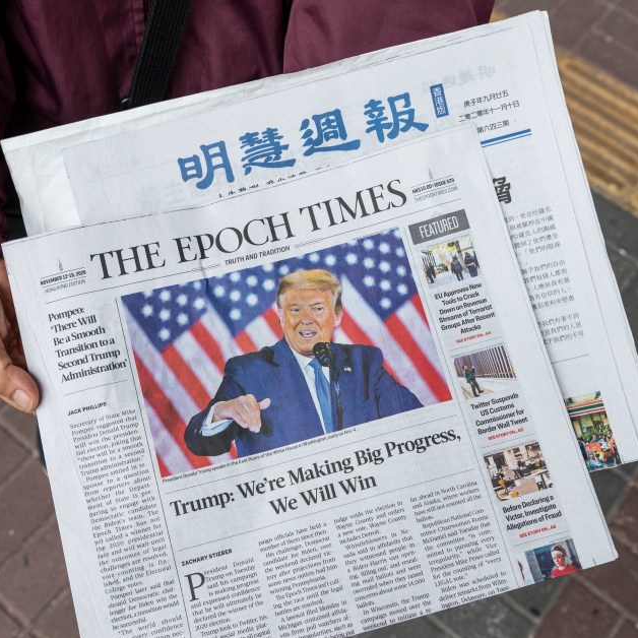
What depth would a depth sensor at the camera report for the newsprint page @ (379, 122)?
Answer:
64.0 cm.
